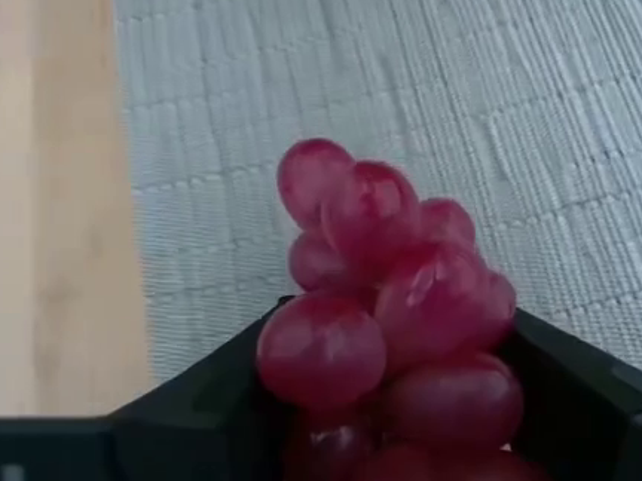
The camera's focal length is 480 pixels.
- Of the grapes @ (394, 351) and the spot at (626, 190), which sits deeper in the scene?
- The spot at (626, 190)
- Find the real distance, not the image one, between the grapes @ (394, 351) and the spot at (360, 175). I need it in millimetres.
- Roughly 31 mm
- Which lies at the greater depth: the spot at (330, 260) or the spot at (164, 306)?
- The spot at (164, 306)
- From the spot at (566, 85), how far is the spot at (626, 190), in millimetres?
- Roughly 31 mm
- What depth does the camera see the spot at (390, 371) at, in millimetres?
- Roughly 80 mm
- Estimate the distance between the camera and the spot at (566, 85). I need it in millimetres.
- Roughly 120 mm
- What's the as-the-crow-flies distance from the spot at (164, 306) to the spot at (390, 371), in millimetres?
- Roughly 66 mm
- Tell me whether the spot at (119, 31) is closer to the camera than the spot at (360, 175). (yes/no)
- No
